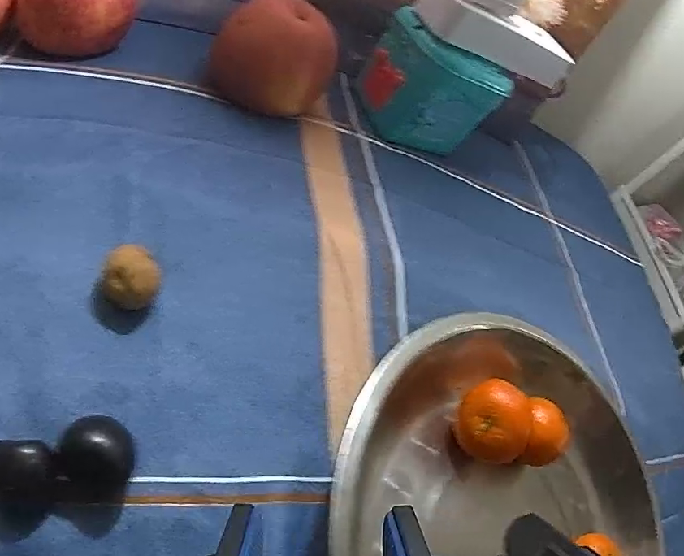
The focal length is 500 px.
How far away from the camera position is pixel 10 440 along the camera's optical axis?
12.6 cm

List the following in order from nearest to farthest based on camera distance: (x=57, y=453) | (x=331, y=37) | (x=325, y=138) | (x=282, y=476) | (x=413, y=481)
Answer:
1. (x=57, y=453)
2. (x=282, y=476)
3. (x=413, y=481)
4. (x=331, y=37)
5. (x=325, y=138)

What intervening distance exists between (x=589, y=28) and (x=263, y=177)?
1.113 ft

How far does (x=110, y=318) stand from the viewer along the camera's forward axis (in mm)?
180

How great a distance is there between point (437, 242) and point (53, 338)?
0.219 meters

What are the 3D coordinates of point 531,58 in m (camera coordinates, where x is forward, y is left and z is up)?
(0.311, -0.132, 0.160)

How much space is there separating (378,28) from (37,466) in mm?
366

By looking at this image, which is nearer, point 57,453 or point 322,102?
point 57,453

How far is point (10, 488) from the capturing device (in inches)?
4.63

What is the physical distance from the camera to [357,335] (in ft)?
0.759

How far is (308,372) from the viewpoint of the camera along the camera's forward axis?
0.210m

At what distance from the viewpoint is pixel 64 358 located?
16.3cm

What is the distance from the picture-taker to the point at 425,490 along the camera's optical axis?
209 millimetres

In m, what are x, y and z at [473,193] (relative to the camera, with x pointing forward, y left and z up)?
(0.367, -0.099, 0.067)

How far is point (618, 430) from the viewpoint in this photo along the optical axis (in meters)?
0.265

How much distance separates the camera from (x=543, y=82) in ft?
1.094

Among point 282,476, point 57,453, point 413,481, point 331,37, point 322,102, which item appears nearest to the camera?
point 57,453

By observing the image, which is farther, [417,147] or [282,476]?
[417,147]

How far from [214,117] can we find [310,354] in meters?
0.152

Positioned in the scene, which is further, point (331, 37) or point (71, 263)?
point (331, 37)

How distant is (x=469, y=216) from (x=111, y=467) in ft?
0.927

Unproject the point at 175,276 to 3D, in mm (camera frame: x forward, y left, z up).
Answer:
(203, 70, 2)

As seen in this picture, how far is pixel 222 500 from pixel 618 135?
632 mm
